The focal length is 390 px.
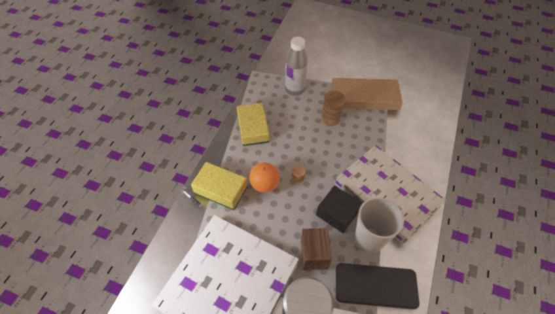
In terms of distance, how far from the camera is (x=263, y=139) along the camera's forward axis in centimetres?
84.8

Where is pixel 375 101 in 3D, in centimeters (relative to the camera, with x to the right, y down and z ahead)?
(22.6, -12.7, 89.9)

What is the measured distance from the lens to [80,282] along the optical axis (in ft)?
4.727

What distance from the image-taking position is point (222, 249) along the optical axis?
27.61 inches

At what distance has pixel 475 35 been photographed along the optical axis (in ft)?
7.394

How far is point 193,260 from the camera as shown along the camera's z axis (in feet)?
2.262

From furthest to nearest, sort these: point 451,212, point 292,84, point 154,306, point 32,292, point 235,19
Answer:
point 235,19
point 451,212
point 32,292
point 292,84
point 154,306

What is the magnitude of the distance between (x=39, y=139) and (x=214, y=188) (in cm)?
144.1

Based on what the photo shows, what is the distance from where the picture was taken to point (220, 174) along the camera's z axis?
772 mm

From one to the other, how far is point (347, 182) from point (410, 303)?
9.53 inches

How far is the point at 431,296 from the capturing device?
1426mm

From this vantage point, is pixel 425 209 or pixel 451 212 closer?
pixel 425 209

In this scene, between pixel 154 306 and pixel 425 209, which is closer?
pixel 154 306

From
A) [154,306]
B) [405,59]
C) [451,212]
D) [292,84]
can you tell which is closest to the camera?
[154,306]

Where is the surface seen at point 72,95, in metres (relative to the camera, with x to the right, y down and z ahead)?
(-1.025, -0.310, 1.962)

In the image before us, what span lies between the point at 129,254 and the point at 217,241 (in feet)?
3.092

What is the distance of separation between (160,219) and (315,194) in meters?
0.986

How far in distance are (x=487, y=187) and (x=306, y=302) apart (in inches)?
55.85

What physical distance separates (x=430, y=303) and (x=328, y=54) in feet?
3.219

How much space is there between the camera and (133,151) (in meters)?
1.774

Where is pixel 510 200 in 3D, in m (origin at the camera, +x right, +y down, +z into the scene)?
(0.985, 0.184, 1.653)

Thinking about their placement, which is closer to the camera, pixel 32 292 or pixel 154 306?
pixel 154 306

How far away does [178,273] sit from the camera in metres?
0.677
